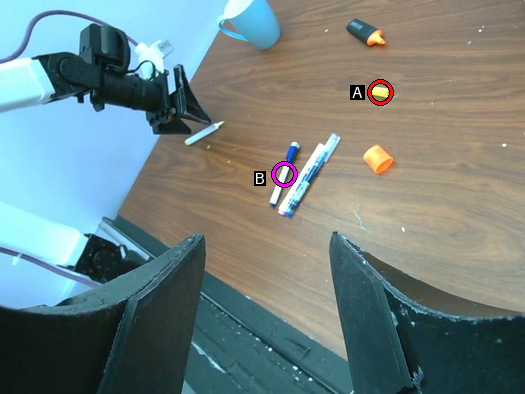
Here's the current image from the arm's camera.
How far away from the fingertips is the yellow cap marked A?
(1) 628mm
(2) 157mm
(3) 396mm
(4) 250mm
3
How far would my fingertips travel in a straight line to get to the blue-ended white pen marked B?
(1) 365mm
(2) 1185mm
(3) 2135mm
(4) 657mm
1
